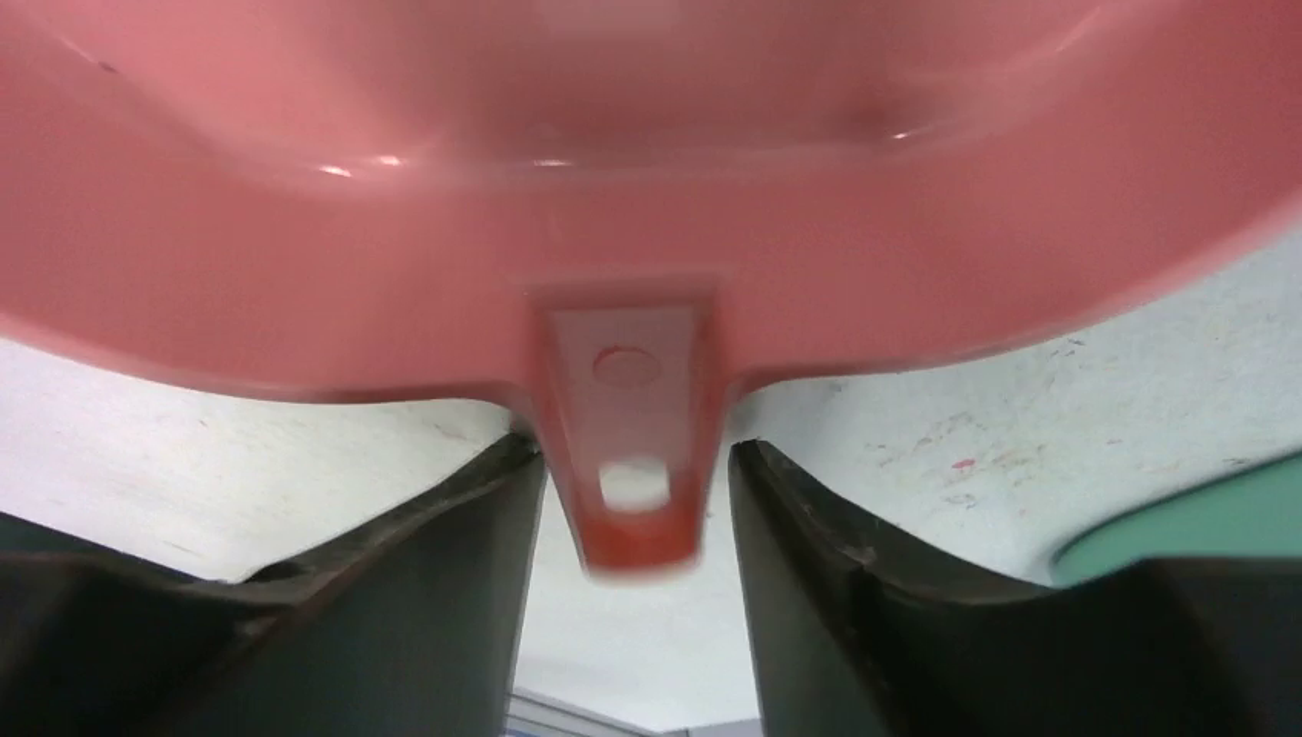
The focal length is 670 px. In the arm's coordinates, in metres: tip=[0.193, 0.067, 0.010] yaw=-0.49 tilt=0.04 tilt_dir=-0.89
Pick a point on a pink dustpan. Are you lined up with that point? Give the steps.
Pink dustpan: pixel (585, 211)
Spot straight below the gripper: (632, 449)
Gap right in the picture ≈ -0.007 m
Gap up in the picture ≈ 0.070 m
Picture right, in the arm's axes = (cos(yaw), sin(yaw)) = (cos(-0.49), sin(-0.49)) = (0.882, -0.471)
Picture up, in the arm's axes = (-sin(yaw), cos(yaw)) = (0.471, 0.882)
Move = gap right · picture right + gap up · picture up = -0.007 · (0.882, -0.471) + 0.070 · (0.471, 0.882) = (0.027, 0.065) m
Goal = tip + move = (0.193, 0.067) + (0.027, 0.065) = (0.220, 0.132) m
Distance to move = √(0.027² + 0.065²) = 0.070 m
Lined up (within 0.02 m)? 0.070 ≥ 0.02, so no
